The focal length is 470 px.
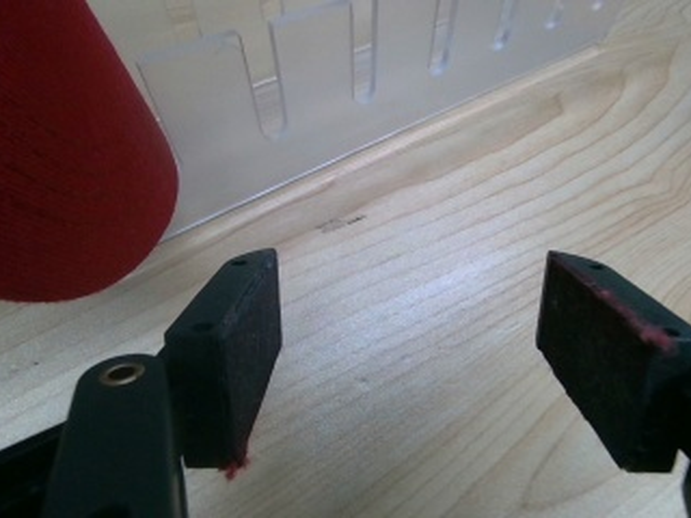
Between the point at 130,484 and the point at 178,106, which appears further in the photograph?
the point at 178,106

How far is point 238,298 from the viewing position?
84 millimetres

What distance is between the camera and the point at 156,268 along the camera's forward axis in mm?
223

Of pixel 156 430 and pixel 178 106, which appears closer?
pixel 156 430

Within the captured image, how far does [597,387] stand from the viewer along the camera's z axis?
0.085 metres

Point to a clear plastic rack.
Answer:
(361, 87)

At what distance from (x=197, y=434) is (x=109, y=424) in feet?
0.064

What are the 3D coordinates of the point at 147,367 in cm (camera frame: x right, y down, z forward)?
(-3.0, 1.6, 7.2)

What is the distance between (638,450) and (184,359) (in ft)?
0.245

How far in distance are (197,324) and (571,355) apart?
7.2 centimetres

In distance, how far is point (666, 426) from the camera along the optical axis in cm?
7.2

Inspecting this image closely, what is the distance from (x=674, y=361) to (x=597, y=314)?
0.017 metres

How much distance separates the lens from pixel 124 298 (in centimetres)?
21.3

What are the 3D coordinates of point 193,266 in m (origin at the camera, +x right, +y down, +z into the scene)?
(-0.072, 0.004, 0.225)

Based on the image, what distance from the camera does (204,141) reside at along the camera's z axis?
0.202 m

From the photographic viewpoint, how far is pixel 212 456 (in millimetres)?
79

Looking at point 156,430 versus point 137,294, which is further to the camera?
point 137,294

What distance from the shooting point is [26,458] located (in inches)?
2.54
